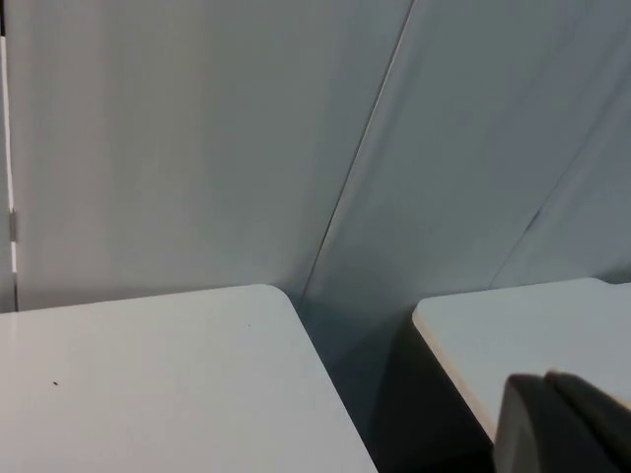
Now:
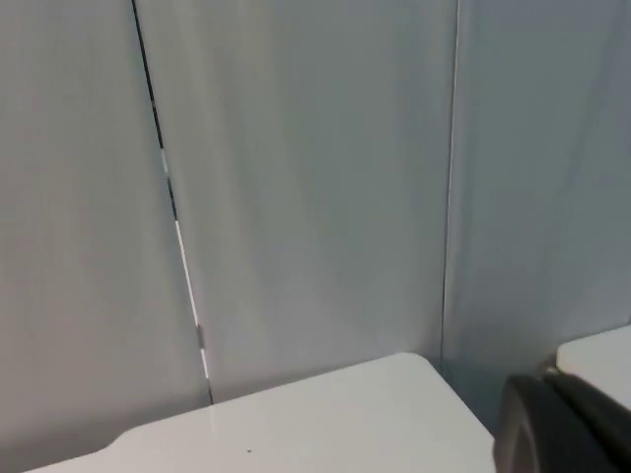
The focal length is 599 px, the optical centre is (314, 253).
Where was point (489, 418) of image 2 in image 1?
[331, 356]
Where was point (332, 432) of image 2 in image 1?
[165, 370]
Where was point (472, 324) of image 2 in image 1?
[344, 266]
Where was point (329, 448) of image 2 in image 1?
[158, 391]
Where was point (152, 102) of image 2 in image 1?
out of view
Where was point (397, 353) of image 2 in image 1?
[257, 282]
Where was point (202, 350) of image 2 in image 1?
[13, 242]
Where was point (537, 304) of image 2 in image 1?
[414, 256]
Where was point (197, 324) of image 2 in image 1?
[12, 211]
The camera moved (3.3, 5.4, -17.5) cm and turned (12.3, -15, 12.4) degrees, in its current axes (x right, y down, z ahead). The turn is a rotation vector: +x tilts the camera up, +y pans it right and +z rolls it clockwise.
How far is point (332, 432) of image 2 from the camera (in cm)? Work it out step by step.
In image 1: (165, 370)
Lens distortion: small
With the camera's turn undone = (165, 370) rotated by (-12.3, 15, -12.4) degrees = (363, 521)
Parallax in y = 521 - 432 = 89 px
Pixels from centre = 521 - 253 = 268 px
Depth = (focal length * move down - pixels from centre * move ahead) / parallax = (599 * 5.4 - 268 * (-17.5)) / 89 = (3234.6 - (-4690)) / 89 = 7924.6 / 89 = 89.0 cm
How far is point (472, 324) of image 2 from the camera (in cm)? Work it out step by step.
In image 1: (344, 266)
Lens distortion: small
With the camera's turn undone = (344, 266) rotated by (-12.3, 15, -12.4) degrees = (527, 376)
Parallax in x = 527 - 472 = 55 px
Pixels from centre = 527 - 314 = 213 px
Depth = (focal length * move right - pixels from centre * move ahead) / parallax = (599 * 3.3 - 213 * (-17.5)) / 55 = (1976.7 - (-3727.5)) / 55 = 5704.2 / 55 = 103.7 cm
